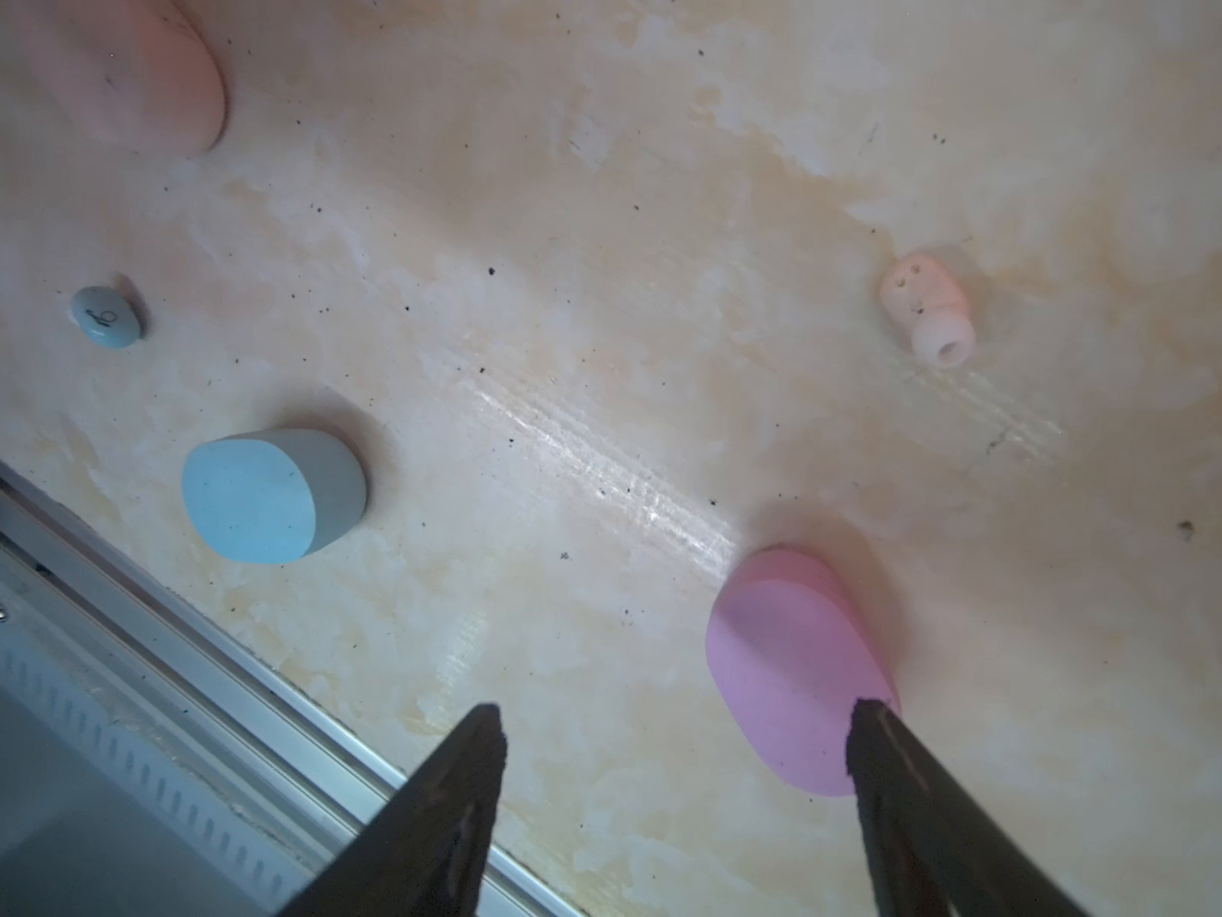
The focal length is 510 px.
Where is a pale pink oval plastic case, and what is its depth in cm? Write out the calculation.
Location: (792, 654)
Opposite edges: (730, 710), (870, 640)
Size in the image = sqrt((870 - 730)^2 + (710 - 640)^2) = 157 px
Real size ≈ 4.1 cm
Depth = focal length * real size / size in the image = 510 * 4.1 / 157 = 13.3 cm
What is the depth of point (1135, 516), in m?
0.125
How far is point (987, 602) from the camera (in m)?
0.138
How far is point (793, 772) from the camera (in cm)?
13.6
